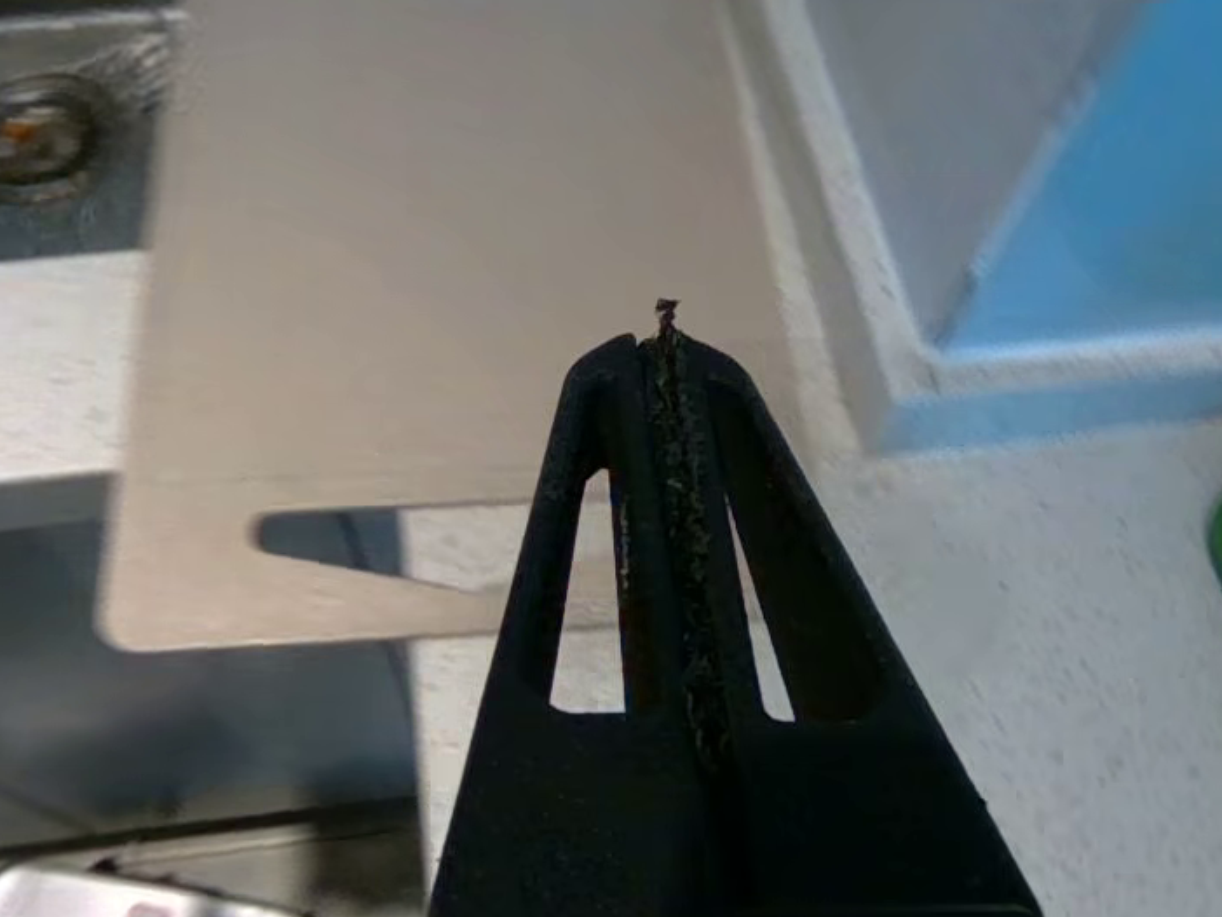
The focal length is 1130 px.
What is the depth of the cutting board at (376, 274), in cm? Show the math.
True size: about 24.0 cm
Opposite edges: (148, 277), (769, 270)
Size in the image = sqrt((769 - 148)^2 + (277 - 270)^2) = 621 px
Depth = focal length * true size / size in the image = 1130 * 24.0 / 621 = 43.7 cm
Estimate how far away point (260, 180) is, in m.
0.458
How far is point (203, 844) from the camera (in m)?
1.078
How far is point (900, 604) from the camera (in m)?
0.381
